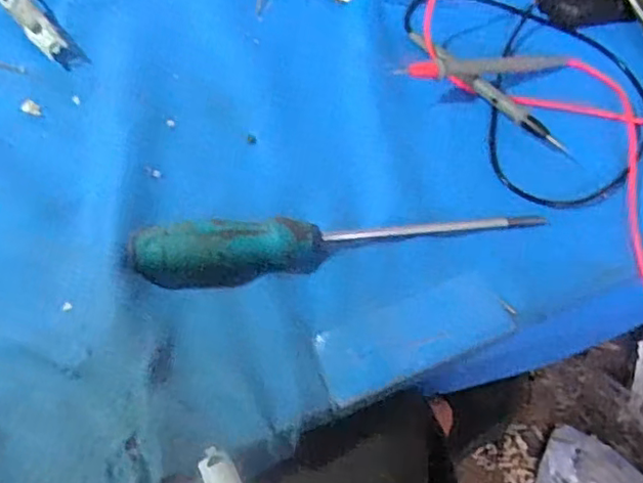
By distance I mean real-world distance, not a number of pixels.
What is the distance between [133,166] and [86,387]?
0.470ft

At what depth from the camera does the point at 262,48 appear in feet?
1.493

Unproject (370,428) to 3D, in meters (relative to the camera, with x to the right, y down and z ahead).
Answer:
(0.028, 0.108, 0.361)

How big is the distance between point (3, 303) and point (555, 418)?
0.849 meters

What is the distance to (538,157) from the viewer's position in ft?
1.376

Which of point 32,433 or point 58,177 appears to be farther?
point 58,177

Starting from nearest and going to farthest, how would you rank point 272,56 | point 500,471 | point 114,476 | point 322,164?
point 114,476
point 322,164
point 272,56
point 500,471

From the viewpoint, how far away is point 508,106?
426mm

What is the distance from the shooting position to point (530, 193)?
409mm

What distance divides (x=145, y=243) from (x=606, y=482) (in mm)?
822

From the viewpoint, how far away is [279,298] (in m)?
0.361

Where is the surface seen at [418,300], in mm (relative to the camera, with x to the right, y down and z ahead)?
(57, 34, 366)

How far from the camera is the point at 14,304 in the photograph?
1.170 feet

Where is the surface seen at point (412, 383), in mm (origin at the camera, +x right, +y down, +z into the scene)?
(51, 79, 350)

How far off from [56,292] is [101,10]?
0.235 m

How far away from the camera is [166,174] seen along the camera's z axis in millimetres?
399

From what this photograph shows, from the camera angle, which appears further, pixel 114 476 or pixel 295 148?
pixel 295 148

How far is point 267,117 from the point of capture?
426 millimetres

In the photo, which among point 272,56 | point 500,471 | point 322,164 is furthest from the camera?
point 500,471

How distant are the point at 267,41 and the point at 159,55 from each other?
8.0cm

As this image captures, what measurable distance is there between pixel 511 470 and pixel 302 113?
28.70 inches

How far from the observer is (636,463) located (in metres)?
0.923

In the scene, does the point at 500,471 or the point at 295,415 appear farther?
the point at 500,471
